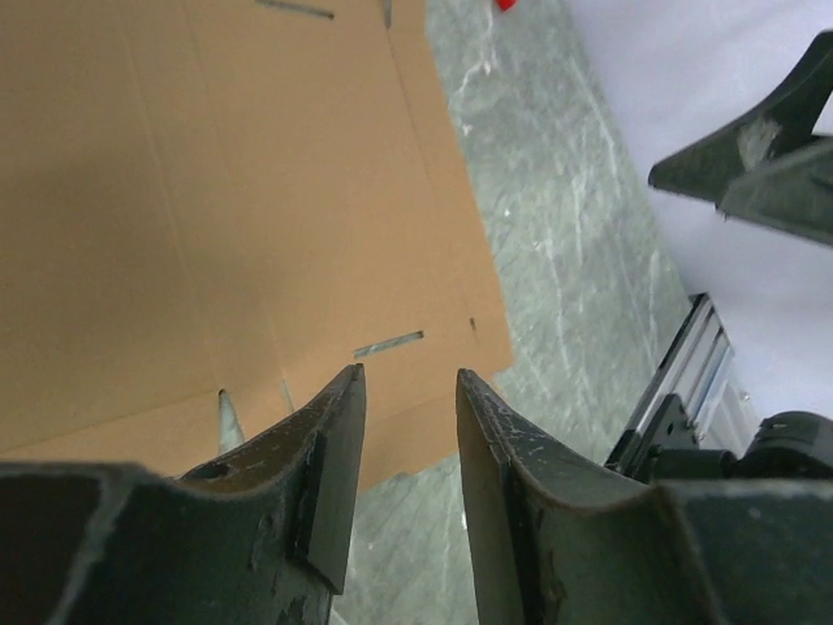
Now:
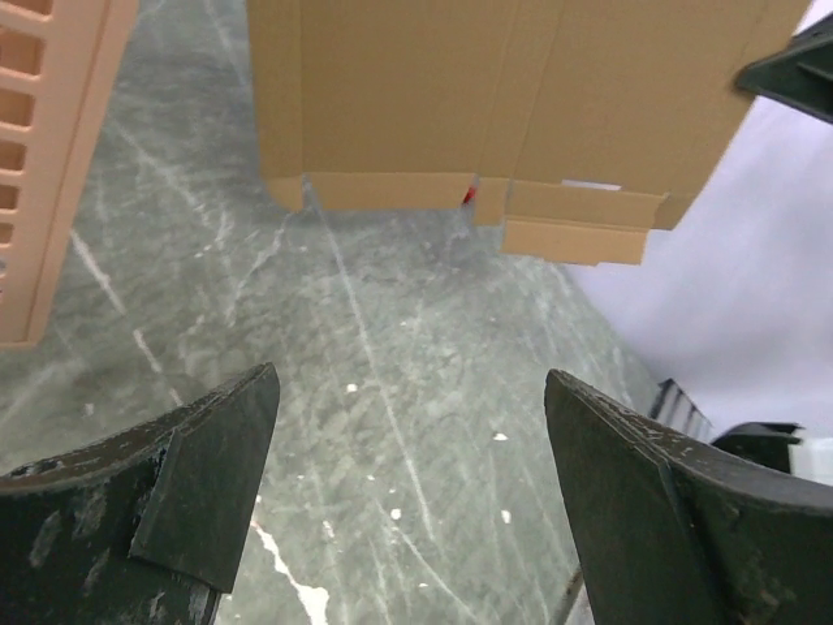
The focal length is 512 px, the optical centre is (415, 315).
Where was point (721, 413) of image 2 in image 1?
[751, 342]
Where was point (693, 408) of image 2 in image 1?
[720, 330]
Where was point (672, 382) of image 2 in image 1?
[705, 297]
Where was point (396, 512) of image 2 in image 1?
hidden
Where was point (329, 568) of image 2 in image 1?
out of view
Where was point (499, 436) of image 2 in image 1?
hidden
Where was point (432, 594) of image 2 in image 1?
out of view
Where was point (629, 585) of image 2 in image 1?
on the gripper
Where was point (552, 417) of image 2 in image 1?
on the gripper
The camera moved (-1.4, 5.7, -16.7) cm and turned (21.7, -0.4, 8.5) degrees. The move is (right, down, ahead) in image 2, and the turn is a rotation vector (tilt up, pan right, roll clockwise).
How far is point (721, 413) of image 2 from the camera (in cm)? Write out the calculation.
In image 1: (751, 342)
Lens distortion: small
Without the rotation = (751, 342) rotated by (-21.7, 0.4, -8.5) degrees = (798, 493)
Parallax in y = 493 - 413 = 80 px
Pixels from centre = 493 - 315 = 178 px
Depth = (focal length · move down - pixels from centre · move ahead) / parallax = (512 · 5.7 - 178 · (-16.7)) / 80 = (2918.4 - (-2972.6)) / 80 = 5891 / 80 = 73.6 cm
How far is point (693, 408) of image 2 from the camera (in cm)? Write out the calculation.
In image 1: (720, 330)
Lens distortion: small
Without the rotation = (720, 330) rotated by (-21.7, 0.4, -8.5) degrees = (760, 484)
Parallax in y = 484 - 408 = 76 px
Pixels from centre = 484 - 315 = 169 px
Depth = (focal length · move down - pixels from centre · move ahead) / parallax = (512 · 5.7 - 169 · (-16.7)) / 76 = (2918.4 - (-2822.3)) / 76 = 5740.7 / 76 = 75.5 cm
